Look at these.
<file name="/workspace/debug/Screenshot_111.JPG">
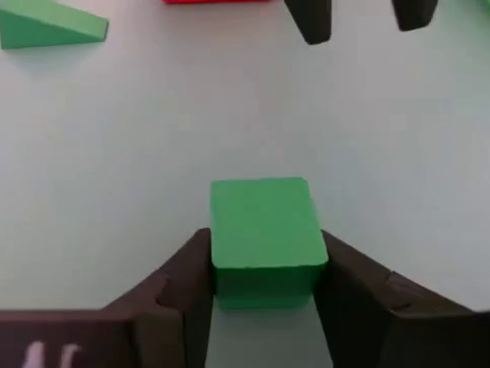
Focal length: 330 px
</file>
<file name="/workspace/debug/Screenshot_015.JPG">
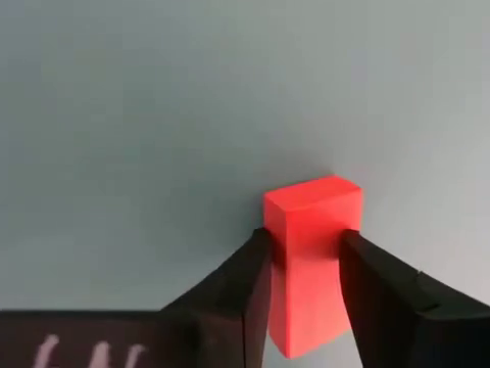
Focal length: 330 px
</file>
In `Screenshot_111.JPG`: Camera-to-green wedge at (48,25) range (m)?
It's about 0.191m away.
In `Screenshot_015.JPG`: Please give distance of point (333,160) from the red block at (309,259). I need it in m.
Roughly 0.031m in a straight line.
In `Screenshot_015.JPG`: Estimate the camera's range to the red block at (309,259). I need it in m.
It's 0.098m away.
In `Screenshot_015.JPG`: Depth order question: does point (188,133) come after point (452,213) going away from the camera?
No
